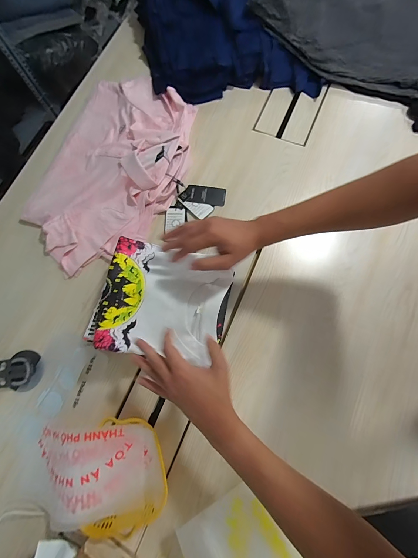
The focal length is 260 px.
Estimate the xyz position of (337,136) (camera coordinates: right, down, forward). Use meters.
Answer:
(0.340, -0.378, 0.685)

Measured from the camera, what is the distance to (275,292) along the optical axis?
1.946ft

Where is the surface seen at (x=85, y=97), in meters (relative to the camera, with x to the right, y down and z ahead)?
(-0.358, -0.526, 0.749)

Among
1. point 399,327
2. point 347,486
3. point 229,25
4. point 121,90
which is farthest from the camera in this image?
point 121,90

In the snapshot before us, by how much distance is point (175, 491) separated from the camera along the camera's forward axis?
1.677 ft

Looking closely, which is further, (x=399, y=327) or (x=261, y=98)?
(x=261, y=98)

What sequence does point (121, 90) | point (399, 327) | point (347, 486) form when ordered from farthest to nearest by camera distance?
1. point (121, 90)
2. point (399, 327)
3. point (347, 486)

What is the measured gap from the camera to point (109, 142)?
2.264 feet

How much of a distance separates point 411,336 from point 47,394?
0.794m

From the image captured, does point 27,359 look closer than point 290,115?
Yes

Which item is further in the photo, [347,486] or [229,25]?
[229,25]

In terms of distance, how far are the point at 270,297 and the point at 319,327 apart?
0.126 m

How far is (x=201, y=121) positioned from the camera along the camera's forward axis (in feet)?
2.279

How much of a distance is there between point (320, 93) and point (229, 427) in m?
0.857

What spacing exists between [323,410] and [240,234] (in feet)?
1.361

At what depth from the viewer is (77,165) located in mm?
683

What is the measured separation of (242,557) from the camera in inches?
16.35

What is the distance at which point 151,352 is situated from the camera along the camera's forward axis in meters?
0.424

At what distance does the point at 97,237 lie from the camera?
627 millimetres

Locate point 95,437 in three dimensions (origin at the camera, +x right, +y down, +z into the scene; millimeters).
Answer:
(-209, 291, 474)

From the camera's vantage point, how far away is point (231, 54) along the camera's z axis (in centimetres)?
66.7

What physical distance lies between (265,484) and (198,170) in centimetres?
64.0

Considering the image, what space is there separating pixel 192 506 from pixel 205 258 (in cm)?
48.5
